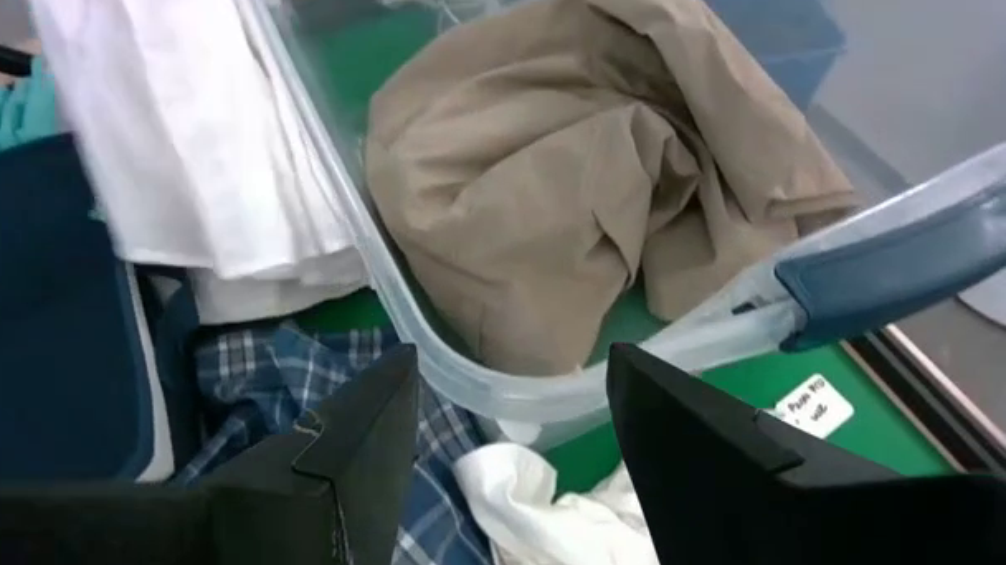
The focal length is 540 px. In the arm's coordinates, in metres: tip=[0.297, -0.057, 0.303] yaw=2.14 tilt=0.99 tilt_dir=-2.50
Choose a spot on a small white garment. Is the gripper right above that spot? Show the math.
Small white garment: pixel (578, 537)
Going straight down, the gripper lands at: (538, 549)
Offset right in the picture ≈ 0.022 m
Offset up in the picture ≈ 0.006 m
Picture right, in the arm's axes = (cos(yaw), sin(yaw)) = (cos(2.14), sin(2.14)) = (-0.539, 0.842)
Picture up, in the arm's axes = (-sin(yaw), cos(yaw)) = (-0.842, -0.539)
Move = offset right × picture right + offset up × picture up = 0.022 × (-0.539, 0.842) + 0.006 × (-0.842, -0.539) = (-0.017, 0.015) m
New position = tip + move = (0.297, -0.057) + (-0.017, 0.015) = (0.280, -0.042) m
Distance to move = √((-0.017)² + 0.015²) = 0.023 m
Lined up (within 0.02 m)? 0.023 ≥ 0.02, so no
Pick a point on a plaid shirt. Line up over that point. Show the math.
Plaid shirt: pixel (270, 367)
Going straight down, the gripper lands at: (538, 549)
Offset right in the picture ≈ -0.170 m
Offset up in the picture ≈ 0.113 m
Picture right, in the arm's axes = (cos(yaw), sin(yaw)) = (cos(2.14), sin(2.14)) = (-0.539, 0.842)
Picture up, in the arm's axes = (-sin(yaw), cos(yaw)) = (-0.842, -0.539)
Move = offset right × picture right + offset up × picture up = -0.170 × (-0.539, 0.842) + 0.113 × (-0.842, -0.539) = (-0.004, -0.204) m
New position = tip + move = (0.297, -0.057) + (-0.004, -0.204) = (0.293, -0.261) m
Distance to move = √((-0.004)² + (-0.204)²) = 0.204 m
Lined up before moving (within 0.02 m)? 0.204 ≥ 0.02, so no
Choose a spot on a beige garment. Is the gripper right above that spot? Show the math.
Beige garment: pixel (597, 149)
Going straight down, the gripper lands at: (538, 549)
Offset right in the picture ≈ 0.051 m
Offset up in the picture ≈ 0.202 m
Picture right, in the arm's axes = (cos(yaw), sin(yaw)) = (cos(2.14), sin(2.14)) = (-0.539, 0.842)
Picture up, in the arm's axes = (-sin(yaw), cos(yaw)) = (-0.842, -0.539)
Move = offset right × picture right + offset up × picture up = 0.051 × (-0.539, 0.842) + 0.202 × (-0.842, -0.539) = (-0.198, -0.066) m
New position = tip + move = (0.297, -0.057) + (-0.198, -0.066) = (0.099, -0.123) m
Distance to move = √((-0.198)² + (-0.066)²) = 0.209 m
Lined up (within 0.02 m)? 0.209 ≥ 0.02, so no
